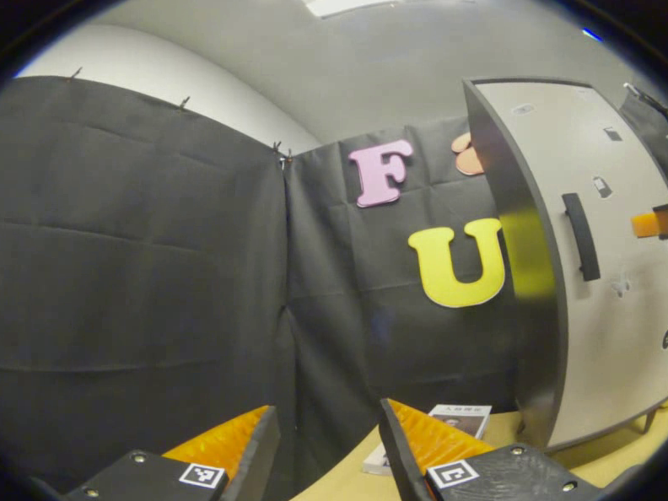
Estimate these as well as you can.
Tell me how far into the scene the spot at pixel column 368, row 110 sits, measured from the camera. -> About 2686mm.
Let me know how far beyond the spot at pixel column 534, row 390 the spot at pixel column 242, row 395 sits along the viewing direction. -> About 461mm.
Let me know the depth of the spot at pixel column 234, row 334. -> About 921mm.
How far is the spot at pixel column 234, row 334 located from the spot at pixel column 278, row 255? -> About 495mm.
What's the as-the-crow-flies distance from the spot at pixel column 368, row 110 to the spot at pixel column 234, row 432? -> About 3265mm.
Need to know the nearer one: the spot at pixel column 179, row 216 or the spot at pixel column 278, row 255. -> The spot at pixel column 179, row 216.
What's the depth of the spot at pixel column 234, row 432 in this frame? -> About 97mm.
